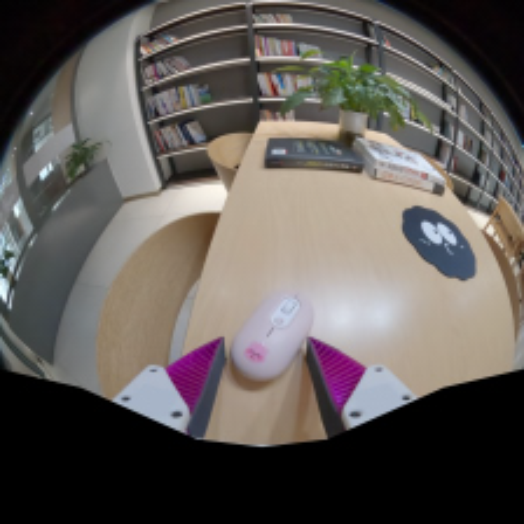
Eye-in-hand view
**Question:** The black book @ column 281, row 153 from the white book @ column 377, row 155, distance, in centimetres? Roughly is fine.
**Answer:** 25 cm

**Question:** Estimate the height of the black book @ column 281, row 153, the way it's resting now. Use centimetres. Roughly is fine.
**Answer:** 3 cm

